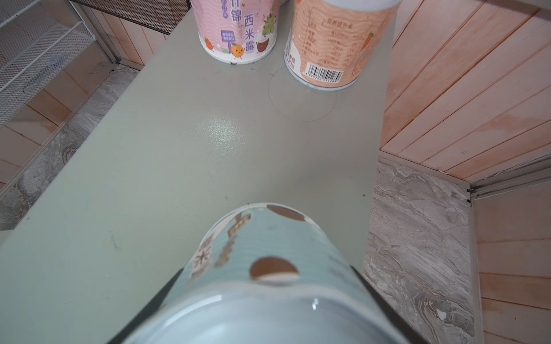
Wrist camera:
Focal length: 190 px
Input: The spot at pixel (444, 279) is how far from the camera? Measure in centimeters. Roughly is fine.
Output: Roughly 44 centimeters
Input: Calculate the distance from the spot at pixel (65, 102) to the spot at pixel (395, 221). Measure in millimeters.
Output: Roughly 992 millimeters
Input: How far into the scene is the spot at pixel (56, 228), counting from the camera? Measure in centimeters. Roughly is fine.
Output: Roughly 12 centimeters
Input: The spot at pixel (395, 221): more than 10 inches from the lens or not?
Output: Yes
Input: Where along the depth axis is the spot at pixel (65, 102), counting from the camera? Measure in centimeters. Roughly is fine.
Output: Roughly 58 centimeters
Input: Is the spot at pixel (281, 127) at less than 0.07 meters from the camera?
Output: No
